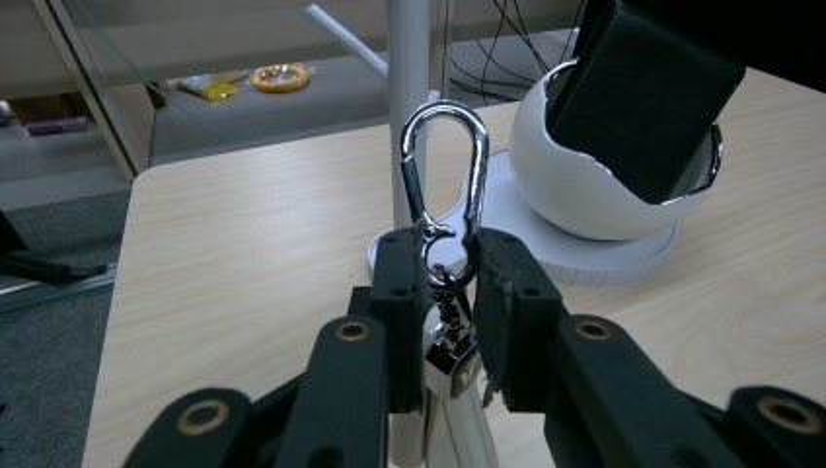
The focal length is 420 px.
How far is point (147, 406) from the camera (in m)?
0.227
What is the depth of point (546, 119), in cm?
27.7
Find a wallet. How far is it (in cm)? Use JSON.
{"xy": [632, 112], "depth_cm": 26.6}
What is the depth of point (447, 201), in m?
0.363
